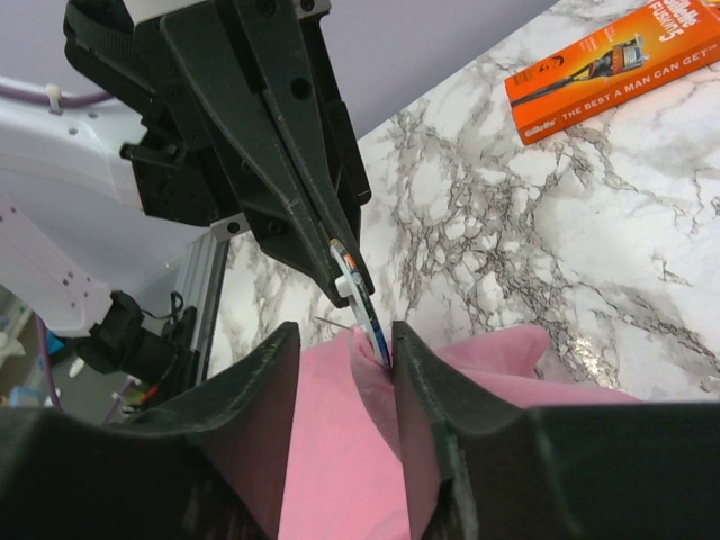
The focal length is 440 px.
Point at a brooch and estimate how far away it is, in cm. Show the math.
Pixel: (362, 290)
Edges: (331, 242), (387, 367)
Size in the image = sqrt((387 - 331)^2 + (367 - 242)^2) = 137 px
Physical size ≈ 4.4 cm
Depth = focal length * physical size / size in the image = 440 * 4.4 / 137 = 14.1 cm
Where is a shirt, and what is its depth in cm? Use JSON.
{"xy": [327, 451], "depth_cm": 38.1}
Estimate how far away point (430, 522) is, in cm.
7.2
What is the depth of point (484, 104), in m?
0.542
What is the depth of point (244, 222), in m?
0.213
